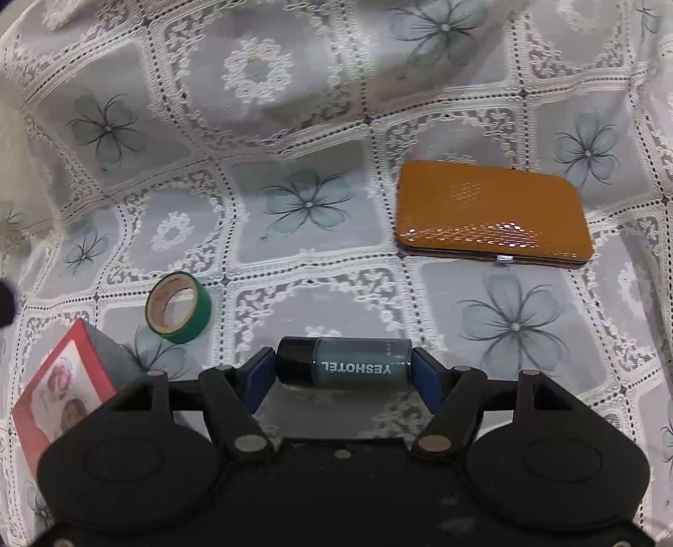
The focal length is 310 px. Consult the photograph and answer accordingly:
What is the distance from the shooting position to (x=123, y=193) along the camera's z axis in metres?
0.23

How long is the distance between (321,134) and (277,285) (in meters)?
0.11

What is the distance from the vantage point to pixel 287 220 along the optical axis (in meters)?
0.25

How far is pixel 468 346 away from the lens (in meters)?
0.17

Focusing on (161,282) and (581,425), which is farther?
(161,282)

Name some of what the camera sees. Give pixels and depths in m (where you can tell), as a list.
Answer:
- green tape roll (178, 306): 0.206 m
- red box (63, 387)
- orange case (492, 212): 0.202 m
- small dark bottle (345, 367): 0.133 m
- lacy flower cloth (302, 126): 0.198 m

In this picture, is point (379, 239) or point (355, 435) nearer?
point (355, 435)

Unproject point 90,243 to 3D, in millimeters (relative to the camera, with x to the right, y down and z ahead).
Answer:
(-274, -42, 259)

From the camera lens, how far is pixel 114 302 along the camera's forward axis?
20.9 cm

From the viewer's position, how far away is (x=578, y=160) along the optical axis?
199 mm

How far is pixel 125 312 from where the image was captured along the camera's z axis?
0.671 ft

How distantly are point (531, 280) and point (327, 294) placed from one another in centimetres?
13.9

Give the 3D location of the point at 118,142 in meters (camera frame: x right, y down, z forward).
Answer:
(-0.171, -0.107, 0.177)

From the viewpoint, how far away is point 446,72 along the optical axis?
17.7 cm

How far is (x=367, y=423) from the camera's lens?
0.517ft

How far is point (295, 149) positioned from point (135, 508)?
0.23m

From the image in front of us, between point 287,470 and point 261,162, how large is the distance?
0.715ft

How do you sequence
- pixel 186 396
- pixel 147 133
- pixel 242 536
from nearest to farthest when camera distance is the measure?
pixel 242 536 → pixel 186 396 → pixel 147 133
